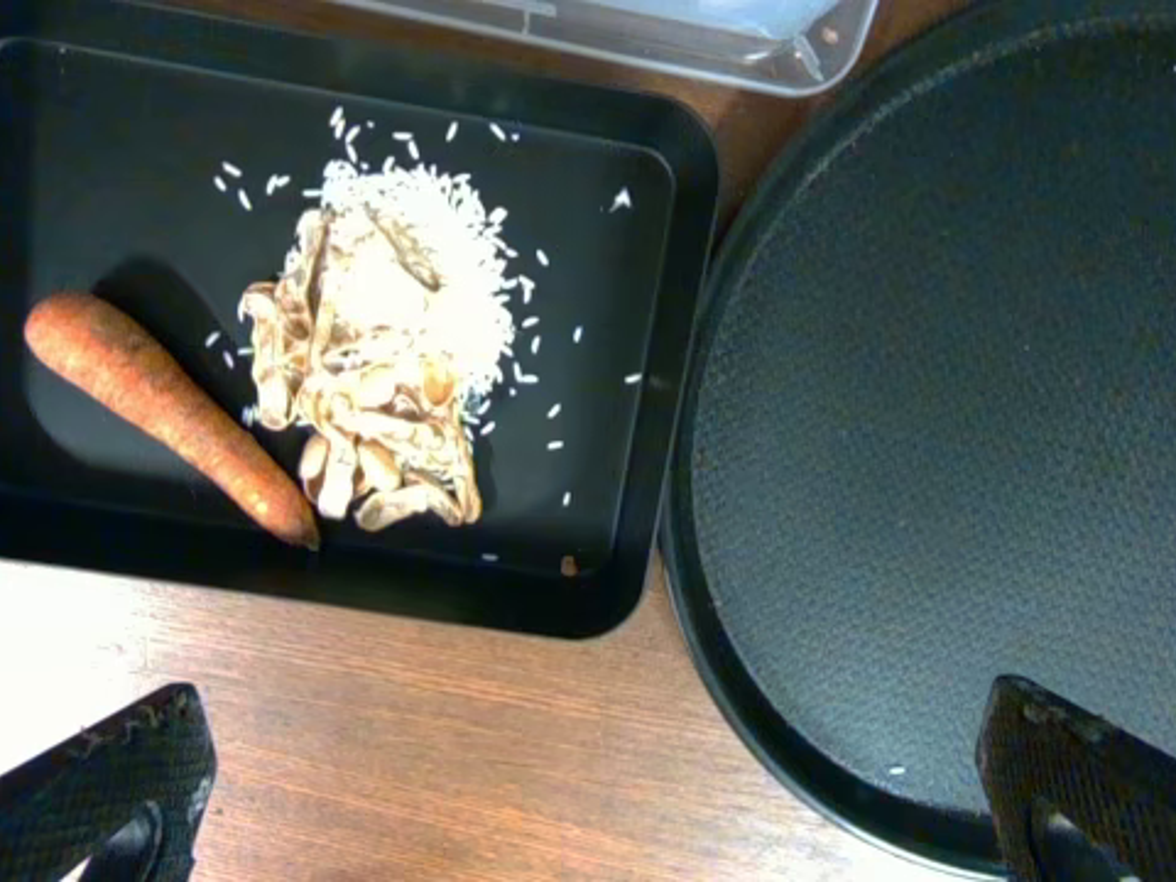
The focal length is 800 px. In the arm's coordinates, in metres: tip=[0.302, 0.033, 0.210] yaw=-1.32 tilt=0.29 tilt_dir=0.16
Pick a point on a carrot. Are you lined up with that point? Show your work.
Carrot: pixel (91, 344)
Where the gripper would land: (585, 437)
Offset right in the image ≈ -0.167 m
Offset up in the image ≈ 0.036 m
Image right, in the arm's axes = (cos(yaw), sin(yaw)) = (cos(-1.32), sin(-1.32)) = (0.248, -0.969)
Image up, in the arm's axes = (-sin(yaw), cos(yaw)) = (0.969, 0.248)
Move = offset right * image right + offset up * image up = -0.167 * (0.248, -0.969) + 0.036 * (0.969, 0.248) = (-0.007, 0.171) m
New position = tip + move = (0.302, 0.033) + (-0.007, 0.171) = (0.295, 0.204) m
Length of the move = sqrt((-0.007)^2 + 0.171^2) = 0.171 m
Lined up (within 0.02 m)? 0.171 >= 0.02, so no
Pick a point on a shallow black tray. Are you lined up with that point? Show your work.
Shallow black tray: pixel (52, 113)
Where the gripper would land: (585, 437)
Offset right in the image ≈ -0.190 m
Offset up in the image ≈ 0.116 m
Image right, in the arm's axes = (cos(yaw), sin(yaw)) = (cos(-1.32), sin(-1.32)) = (0.248, -0.969)
Image up, in the arm's axes = (-sin(yaw), cos(yaw)) = (0.969, 0.248)
Move = offset right * image right + offset up * image up = -0.190 * (0.248, -0.969) + 0.116 * (0.969, 0.248) = (0.065, 0.213) m
New position = tip + move = (0.302, 0.033) + (0.065, 0.213) = (0.367, 0.246) m
Length of the move = sqrt(0.065^2 + 0.213^2) = 0.223 m
Lined up (within 0.02 m)? 0.223 >= 0.02, so no
